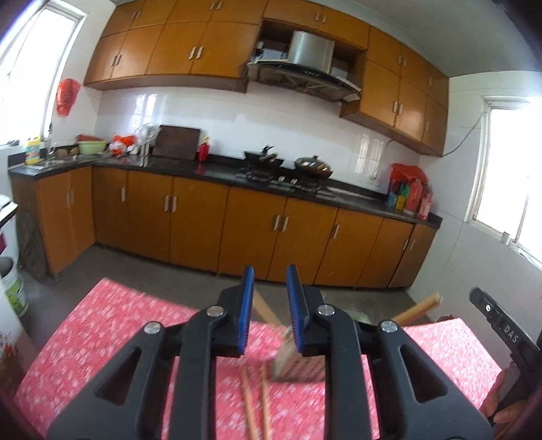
how far is it the spot at pixel (275,104) to the spot at pixel (332,210)
1: 0.76 m
2: 1.08 m
Answer: 2
Which is nearer in depth, the spot at pixel (371,353) or the spot at pixel (178,174)?
1: the spot at pixel (371,353)
2: the spot at pixel (178,174)
Answer: 1
camera to the spot at pixel (332,210) distance pls
1: 1.42 m
2: 2.68 m
3: 5.06 m
4: 9.57 m
Answer: 1
